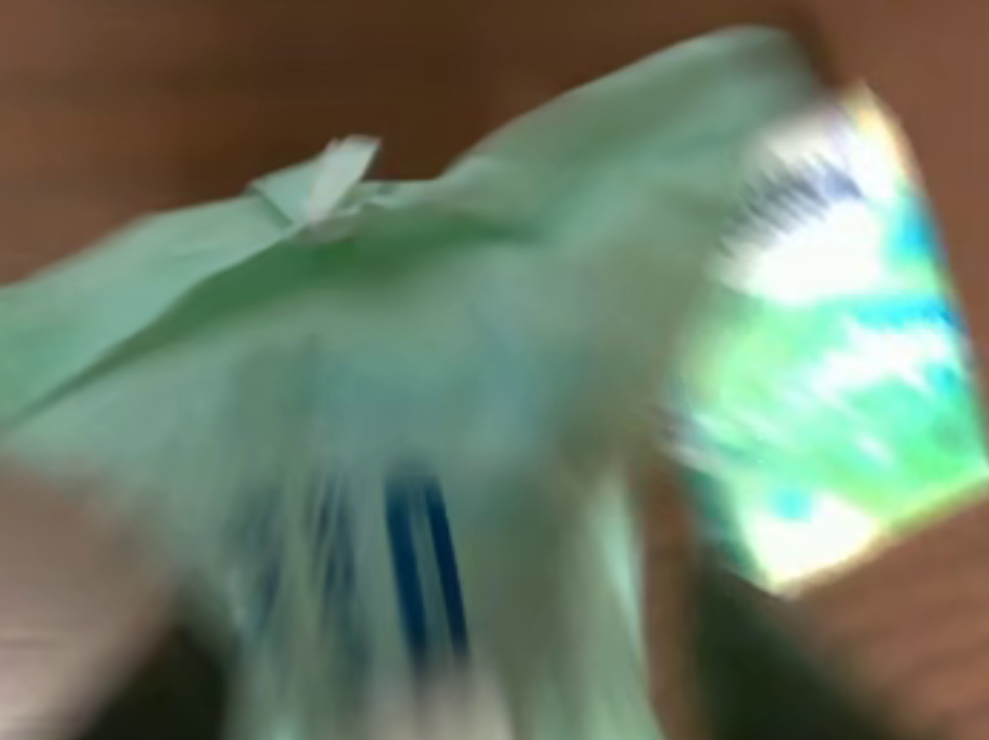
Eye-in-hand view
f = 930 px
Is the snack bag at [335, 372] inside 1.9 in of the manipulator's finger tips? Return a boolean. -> False
